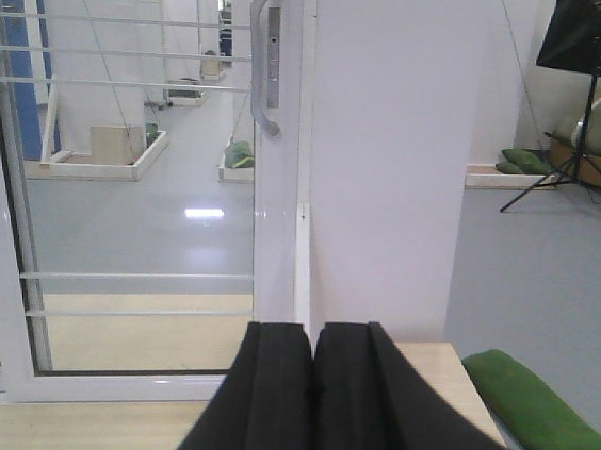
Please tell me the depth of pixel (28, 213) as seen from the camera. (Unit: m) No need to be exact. Approximately 1.3 m.
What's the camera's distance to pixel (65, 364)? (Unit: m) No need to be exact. Approximately 1.4 m.
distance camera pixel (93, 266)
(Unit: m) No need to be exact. Approximately 1.3 m.
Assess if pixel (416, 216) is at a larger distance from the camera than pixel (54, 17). Yep.
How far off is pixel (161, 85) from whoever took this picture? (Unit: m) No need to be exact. Approximately 1.2 m.
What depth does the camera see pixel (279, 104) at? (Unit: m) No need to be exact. Approximately 1.2 m.
